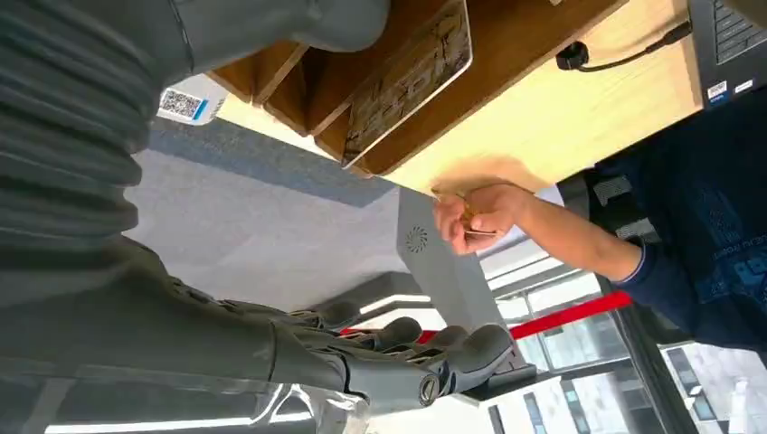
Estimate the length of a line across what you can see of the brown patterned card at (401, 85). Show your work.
Actual size ≈ 5.4 cm
Opposite edges: (345, 139), (468, 23)
Size in the image = √((468 − 345)² + (139 − 23)²) = 169 px
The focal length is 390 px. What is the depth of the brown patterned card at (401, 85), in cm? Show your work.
Depth = focal length × actual size ÷ size in the image = 390 × 5.4 ÷ 169 = 12.5 cm
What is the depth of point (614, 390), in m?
3.236
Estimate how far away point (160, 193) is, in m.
1.706
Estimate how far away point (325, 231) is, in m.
2.417
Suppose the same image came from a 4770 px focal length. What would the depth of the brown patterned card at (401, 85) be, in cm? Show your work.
Depth = focal length × actual size ÷ size in the image = 4770 × 5.4 ÷ 169 = 152.4 cm
